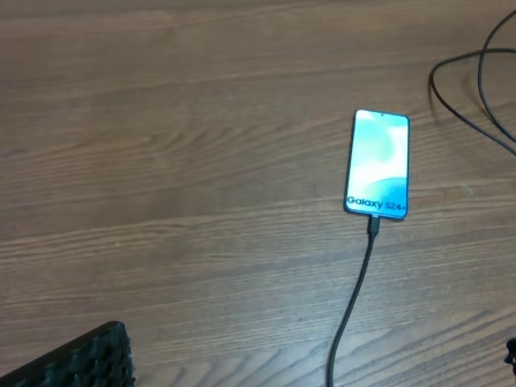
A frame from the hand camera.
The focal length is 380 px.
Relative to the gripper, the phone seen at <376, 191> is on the right.
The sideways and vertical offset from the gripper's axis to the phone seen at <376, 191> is 7.8 cm to the right and 11.0 cm down.
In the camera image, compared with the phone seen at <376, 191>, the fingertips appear lower.
